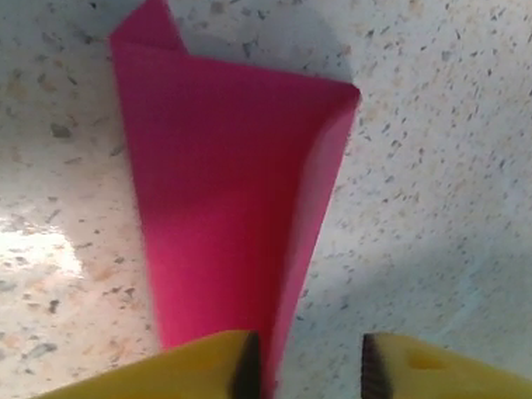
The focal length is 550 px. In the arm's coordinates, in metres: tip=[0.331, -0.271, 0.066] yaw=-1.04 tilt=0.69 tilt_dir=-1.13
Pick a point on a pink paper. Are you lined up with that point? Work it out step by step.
Pink paper: pixel (236, 145)
Spot straight below the gripper: (172, 215)
Offset right in the picture ~ 0.018 m
Offset up in the picture ~ 0.013 m
Picture right, in the arm's axes = (cos(yaw), sin(yaw)) = (cos(-1.04), sin(-1.04)) = (0.506, -0.862)
Picture up, in the arm's axes = (-sin(yaw), cos(yaw)) = (0.862, 0.506)
Move = offset right * picture right + offset up * picture up = 0.018 * (0.506, -0.862) + 0.013 * (0.862, 0.506) = (0.020, -0.009) m
Target = tip + move = (0.331, -0.271) + (0.020, -0.009) = (0.351, -0.280) m
Length of the move = sqrt(0.020**2 + (-0.009)**2) = 0.022 m
Lined up (within 0.02 m)? 0.022 >= 0.02, so no
